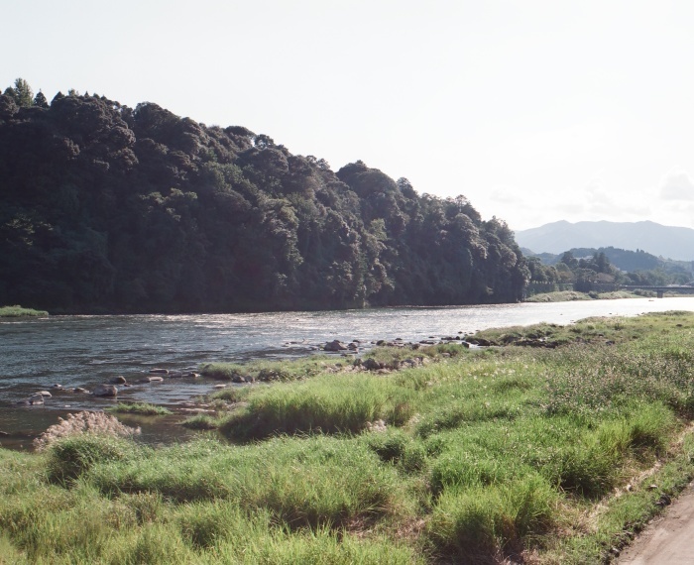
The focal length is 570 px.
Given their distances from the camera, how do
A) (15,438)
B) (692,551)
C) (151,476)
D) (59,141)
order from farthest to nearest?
(59,141), (15,438), (151,476), (692,551)

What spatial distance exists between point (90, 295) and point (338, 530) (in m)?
56.5

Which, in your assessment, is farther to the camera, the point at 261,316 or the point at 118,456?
the point at 261,316

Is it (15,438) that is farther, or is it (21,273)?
(21,273)

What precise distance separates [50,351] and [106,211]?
37830mm

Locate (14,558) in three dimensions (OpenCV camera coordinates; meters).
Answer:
(-3.69, 3.06, 6.27)

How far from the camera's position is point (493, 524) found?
6.00 metres

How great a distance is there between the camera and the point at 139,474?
30.2 ft

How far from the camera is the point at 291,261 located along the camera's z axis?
7569 cm

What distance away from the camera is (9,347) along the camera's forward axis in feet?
99.3

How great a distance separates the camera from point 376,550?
5402mm

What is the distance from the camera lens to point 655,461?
8414 mm

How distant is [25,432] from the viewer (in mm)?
15016

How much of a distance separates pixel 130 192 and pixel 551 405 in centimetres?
6462

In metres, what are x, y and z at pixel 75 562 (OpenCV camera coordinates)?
(-2.96, 3.06, 6.18)

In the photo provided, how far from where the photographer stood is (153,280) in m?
62.7

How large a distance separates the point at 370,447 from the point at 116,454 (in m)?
4.79

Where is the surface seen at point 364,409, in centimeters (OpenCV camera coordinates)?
(41, 303, 1346)

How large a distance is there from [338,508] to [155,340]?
104 ft

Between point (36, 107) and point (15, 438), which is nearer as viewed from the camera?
point (15, 438)

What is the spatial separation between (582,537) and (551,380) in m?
6.14

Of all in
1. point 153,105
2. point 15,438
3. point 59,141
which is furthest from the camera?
point 153,105

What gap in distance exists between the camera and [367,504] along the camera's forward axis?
7176 mm
